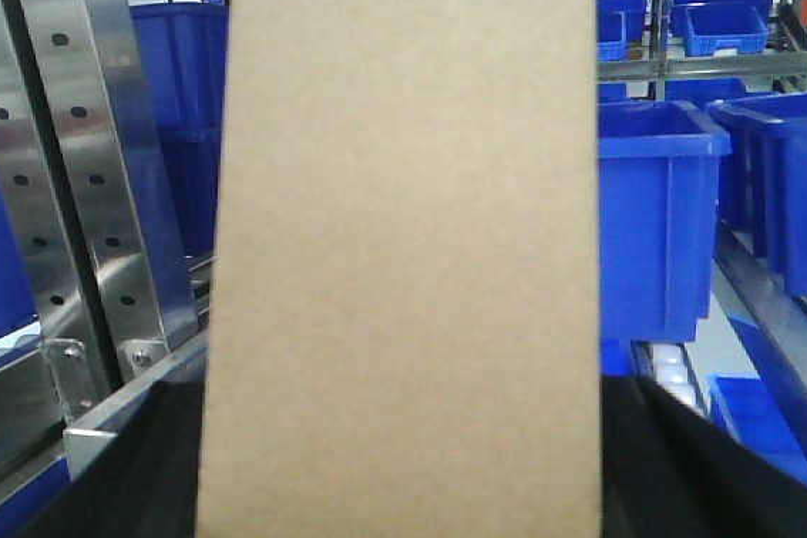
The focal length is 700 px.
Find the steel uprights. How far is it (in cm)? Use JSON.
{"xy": [90, 144], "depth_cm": 51.0}
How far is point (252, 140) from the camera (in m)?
0.088
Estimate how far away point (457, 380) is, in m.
0.085
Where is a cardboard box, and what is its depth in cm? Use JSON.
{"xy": [399, 258], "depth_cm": 8.6}
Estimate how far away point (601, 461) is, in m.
0.086
